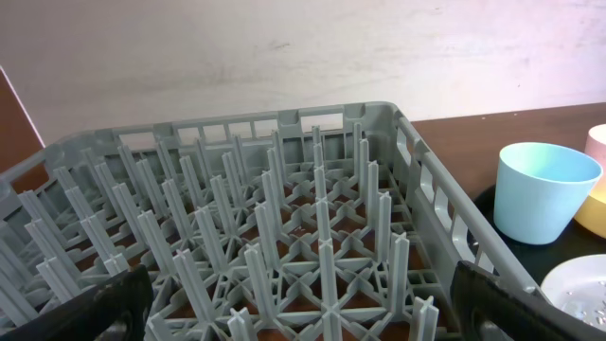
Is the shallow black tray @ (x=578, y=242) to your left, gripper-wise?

no

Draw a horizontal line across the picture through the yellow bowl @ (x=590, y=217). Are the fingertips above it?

no

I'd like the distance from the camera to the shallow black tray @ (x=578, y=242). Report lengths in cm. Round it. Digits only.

31

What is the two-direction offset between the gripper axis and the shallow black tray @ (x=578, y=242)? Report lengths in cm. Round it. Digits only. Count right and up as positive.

28, -13

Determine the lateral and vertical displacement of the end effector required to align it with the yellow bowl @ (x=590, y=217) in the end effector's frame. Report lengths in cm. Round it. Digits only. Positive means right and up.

29, -10

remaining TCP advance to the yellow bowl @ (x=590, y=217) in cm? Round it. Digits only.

18

